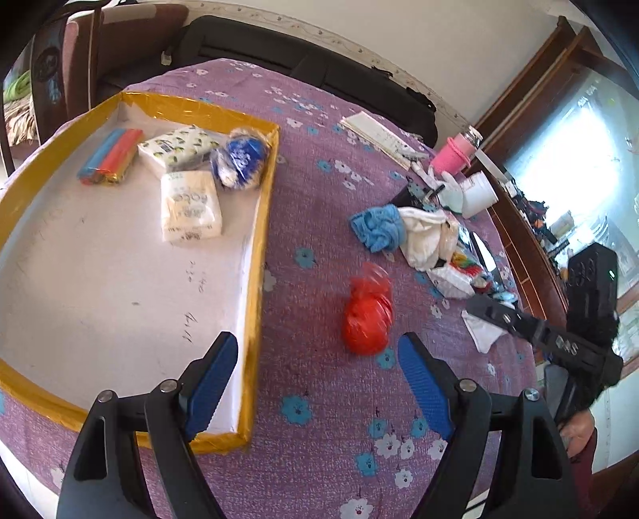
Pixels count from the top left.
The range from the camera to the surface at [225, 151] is 0.216 meters.
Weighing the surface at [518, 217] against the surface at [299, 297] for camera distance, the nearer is the surface at [299, 297].
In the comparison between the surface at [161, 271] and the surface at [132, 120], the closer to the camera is the surface at [161, 271].
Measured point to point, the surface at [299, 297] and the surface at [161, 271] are 0.110 meters apart.
